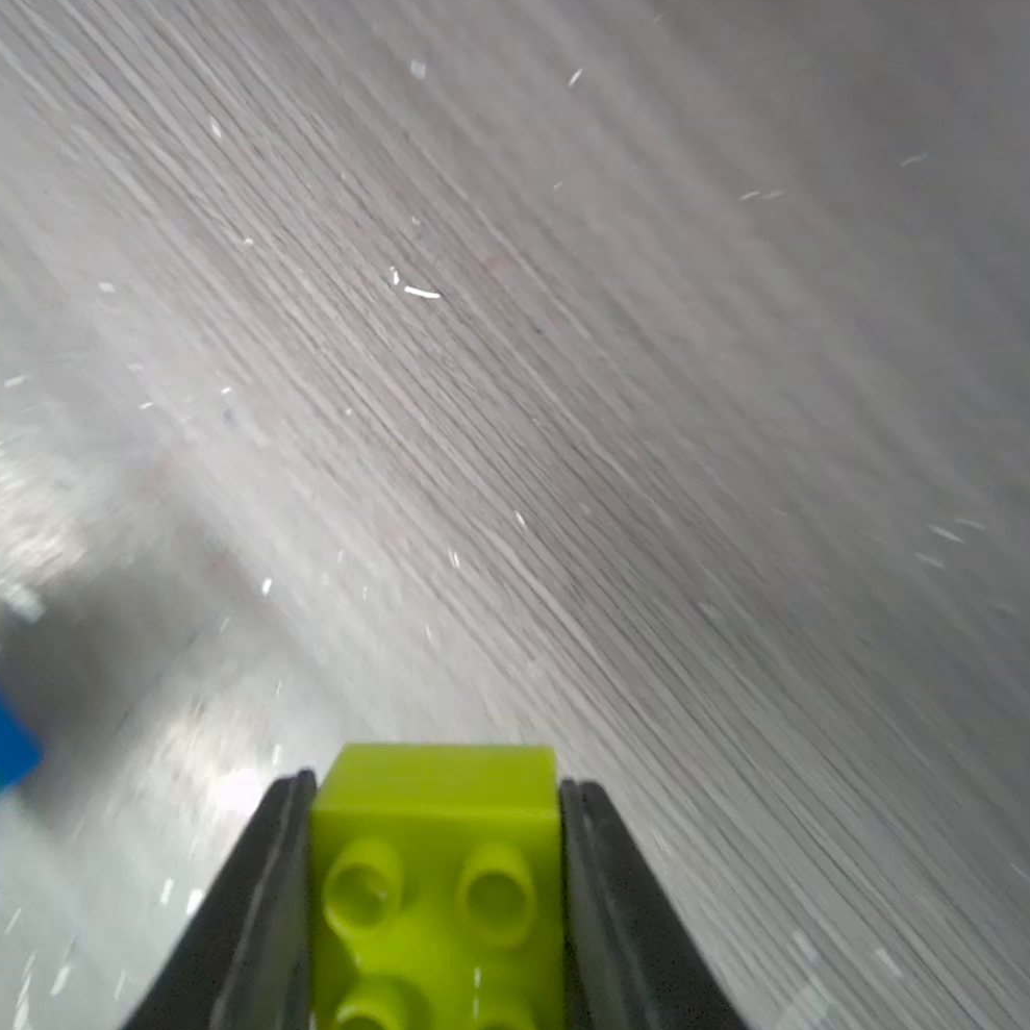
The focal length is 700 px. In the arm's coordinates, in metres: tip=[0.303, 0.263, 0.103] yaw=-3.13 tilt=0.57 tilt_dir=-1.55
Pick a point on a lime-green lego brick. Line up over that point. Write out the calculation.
Lime-green lego brick: at (435, 881)
Where the gripper would land: (458, 816)
Offset right in the image ≈ -0.003 m
Offset up in the image ≈ -0.002 m
Image right, in the arm's axes = (cos(yaw), sin(yaw)) = (cos(-3.13), sin(-3.13)) = (-1.000, -0.012)
Image up, in the arm's axes = (-sin(yaw), cos(yaw)) = (0.012, -1.000)
Move = offset right × image right + offset up × image up = -0.003 × (-1.000, -0.012) + (-0.002) × (0.012, -1.000) = (0.003, 0.002) m
Target = tip + move = (0.303, 0.263) + (0.003, 0.002) = (0.306, 0.265) m
Distance to move = √(0.003² + 0.002²) = 0.004 m
Lined up to begin with (within 0.02 m)? 0.004 < 0.02, so yes
